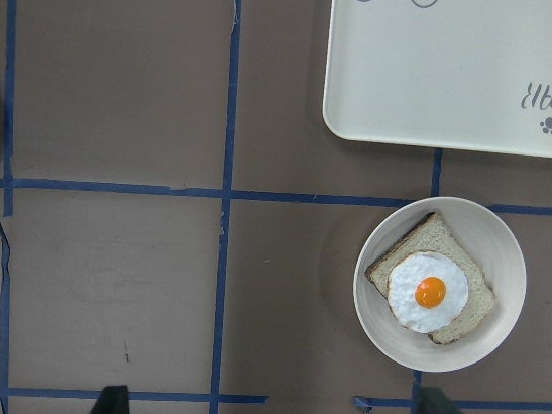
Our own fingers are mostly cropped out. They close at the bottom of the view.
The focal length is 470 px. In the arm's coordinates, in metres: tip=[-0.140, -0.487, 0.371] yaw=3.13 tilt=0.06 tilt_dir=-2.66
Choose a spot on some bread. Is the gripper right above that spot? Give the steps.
Bread: pixel (432, 235)
Going straight down, the gripper lands at: (226, 254)
Error right in the image ≈ 0.231 m
Error up in the image ≈ 0.021 m
Image right, in the arm's axes = (cos(yaw), sin(yaw)) = (cos(3.13), sin(3.13)) = (-1.000, 0.012)
Image up, in the arm's axes = (-sin(yaw), cos(yaw)) = (-0.012, -1.000)
Move = error right × image right + error up × image up = 0.231 × (-1.000, 0.012) + 0.021 × (-0.012, -1.000) = (-0.231, -0.018) m
New position = tip + move = (-0.140, -0.487) + (-0.231, -0.018) = (-0.371, -0.505) m
Distance to move = √((-0.231)² + (-0.018)²) = 0.232 m
Lined up (within 0.02 m)? 0.232 ≥ 0.02, so no
